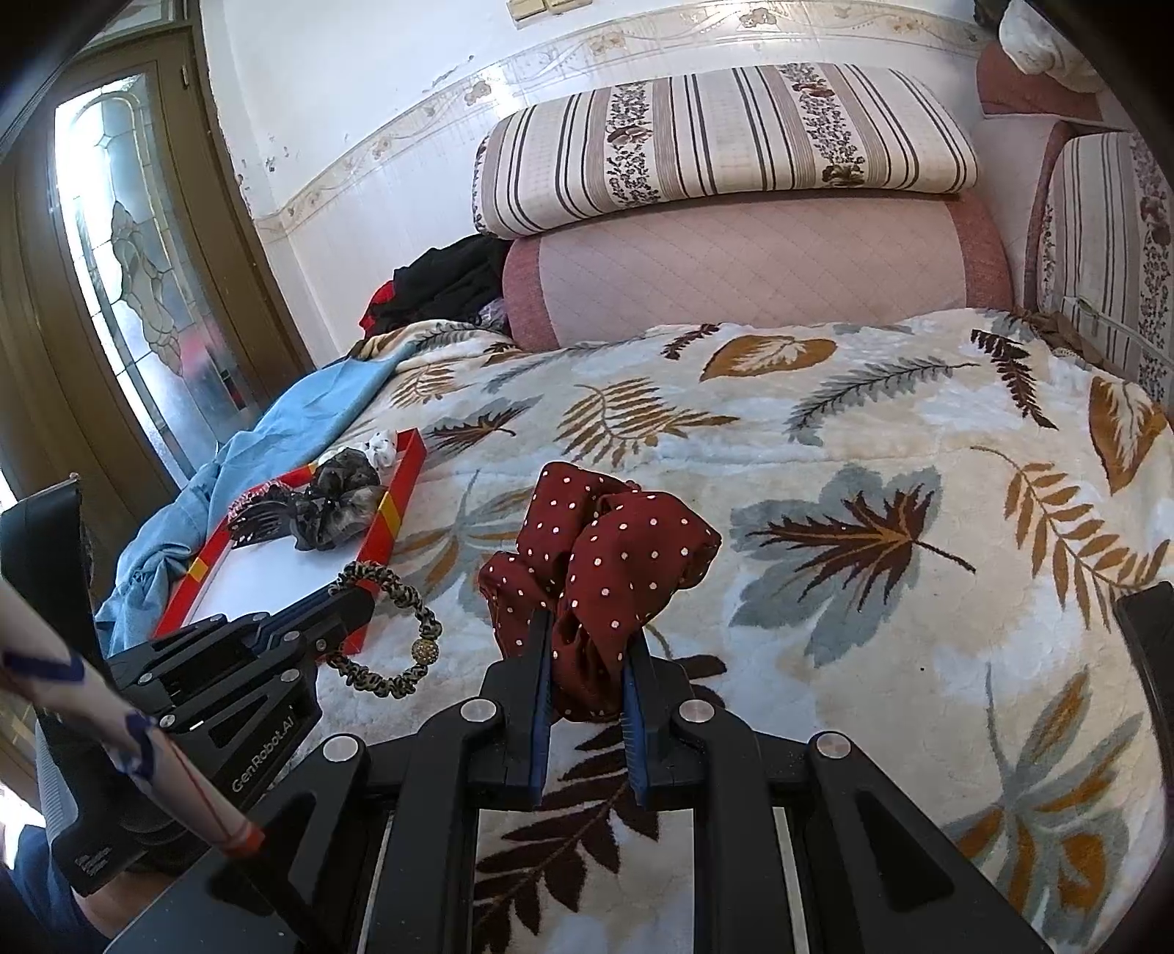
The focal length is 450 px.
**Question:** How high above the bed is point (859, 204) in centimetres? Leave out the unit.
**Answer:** 14.9

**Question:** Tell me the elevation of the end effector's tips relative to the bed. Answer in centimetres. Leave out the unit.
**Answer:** 7.9

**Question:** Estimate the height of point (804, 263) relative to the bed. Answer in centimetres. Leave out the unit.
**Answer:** 6.7

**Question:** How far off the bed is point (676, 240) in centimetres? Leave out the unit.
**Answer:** 11.2

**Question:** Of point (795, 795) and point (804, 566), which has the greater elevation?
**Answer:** point (795, 795)

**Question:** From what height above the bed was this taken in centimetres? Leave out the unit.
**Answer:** 18.4

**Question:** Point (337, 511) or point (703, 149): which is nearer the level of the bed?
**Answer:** point (337, 511)

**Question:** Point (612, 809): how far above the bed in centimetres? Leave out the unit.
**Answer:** 0.0

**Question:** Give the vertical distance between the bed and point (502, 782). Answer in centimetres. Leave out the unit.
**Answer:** 11.4

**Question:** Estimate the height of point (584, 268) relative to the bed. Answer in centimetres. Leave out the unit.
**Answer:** 9.4

